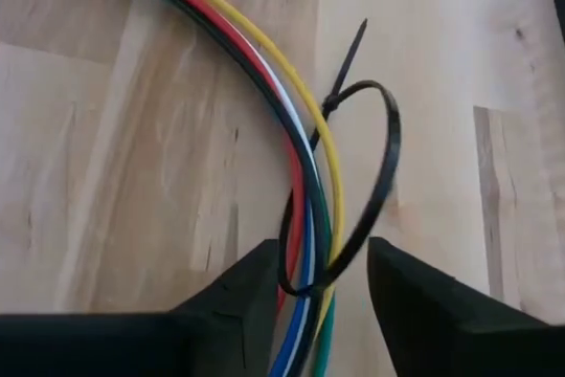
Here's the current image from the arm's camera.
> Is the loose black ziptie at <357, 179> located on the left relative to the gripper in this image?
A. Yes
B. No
B. No
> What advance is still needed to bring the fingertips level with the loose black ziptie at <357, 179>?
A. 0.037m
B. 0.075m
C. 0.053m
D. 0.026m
C. 0.053m
